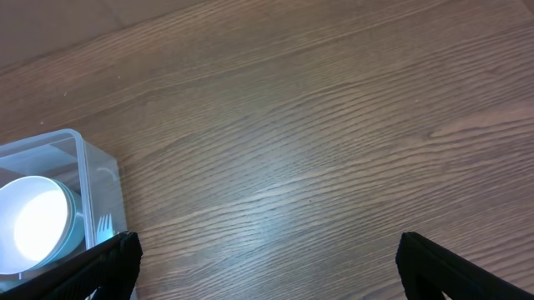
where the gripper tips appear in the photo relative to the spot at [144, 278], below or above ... above
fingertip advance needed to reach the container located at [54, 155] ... 26 cm
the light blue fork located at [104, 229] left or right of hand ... left
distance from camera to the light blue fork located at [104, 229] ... 33 cm
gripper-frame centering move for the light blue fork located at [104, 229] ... left 20 cm and down 16 cm
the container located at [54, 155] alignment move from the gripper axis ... left 29 cm and down 9 cm
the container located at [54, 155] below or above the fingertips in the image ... above
